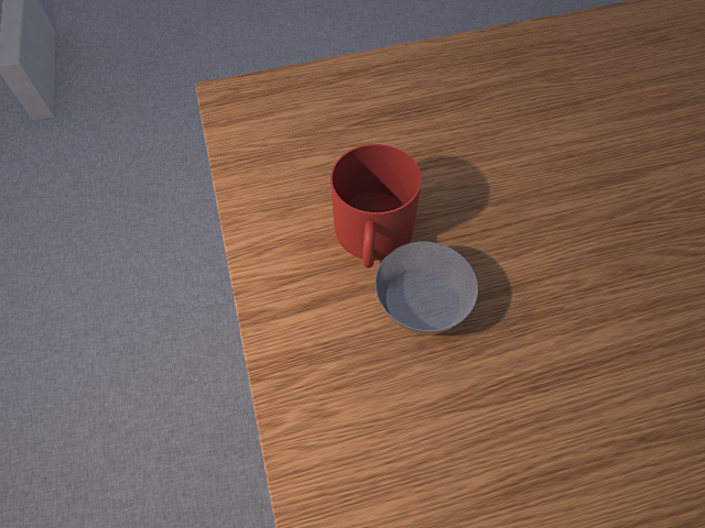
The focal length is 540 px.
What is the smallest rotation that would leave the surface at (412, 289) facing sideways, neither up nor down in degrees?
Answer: 90
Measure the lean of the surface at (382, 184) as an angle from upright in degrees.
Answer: 1
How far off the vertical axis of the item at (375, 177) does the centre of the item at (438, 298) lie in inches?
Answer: 4.0
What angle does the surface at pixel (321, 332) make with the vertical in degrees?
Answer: 90
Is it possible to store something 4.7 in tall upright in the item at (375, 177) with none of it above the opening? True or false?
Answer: false
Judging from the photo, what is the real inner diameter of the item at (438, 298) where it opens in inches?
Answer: 3.6
